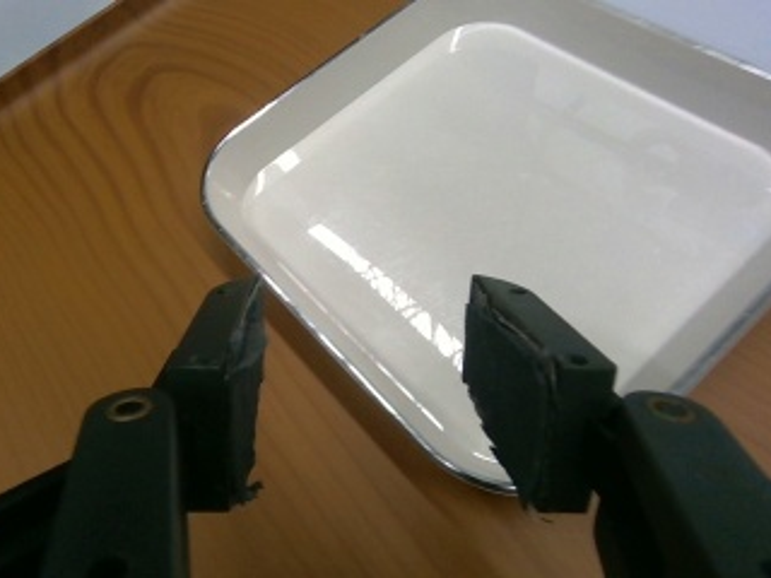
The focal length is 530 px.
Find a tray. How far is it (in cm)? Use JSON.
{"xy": [524, 143], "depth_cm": 18.0}
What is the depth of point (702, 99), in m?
0.167
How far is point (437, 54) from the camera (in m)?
0.207
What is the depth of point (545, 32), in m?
0.196
